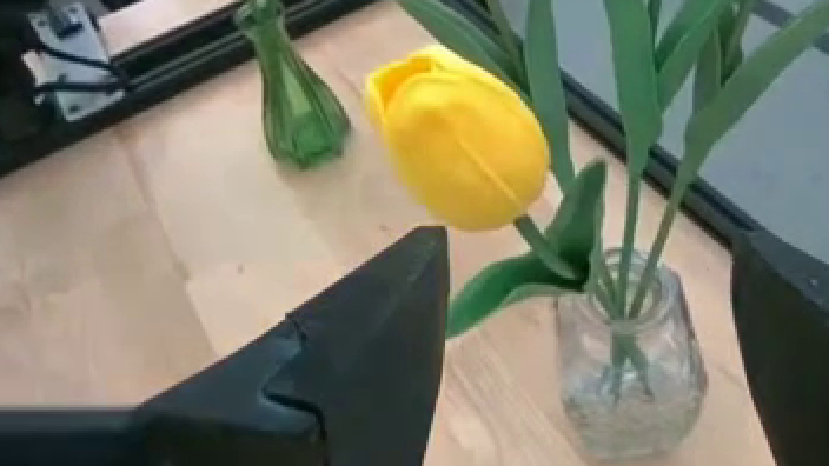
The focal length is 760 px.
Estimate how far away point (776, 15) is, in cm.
205.9
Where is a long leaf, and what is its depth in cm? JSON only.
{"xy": [516, 281], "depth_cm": 22.0}
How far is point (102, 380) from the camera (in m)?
0.48
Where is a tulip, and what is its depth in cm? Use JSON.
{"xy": [460, 130], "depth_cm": 15.5}
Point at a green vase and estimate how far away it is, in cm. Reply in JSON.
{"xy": [309, 130], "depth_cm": 59.5}
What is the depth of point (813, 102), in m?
1.79
